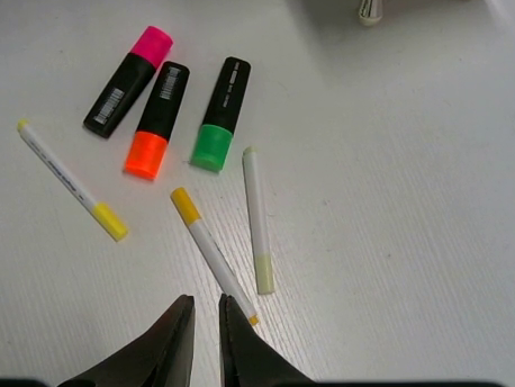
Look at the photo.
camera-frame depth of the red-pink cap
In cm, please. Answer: 36.7 cm.
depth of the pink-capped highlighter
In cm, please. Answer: 36.0 cm.
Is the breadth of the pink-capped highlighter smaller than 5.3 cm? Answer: Yes.
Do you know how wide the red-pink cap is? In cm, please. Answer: 2.6 cm.
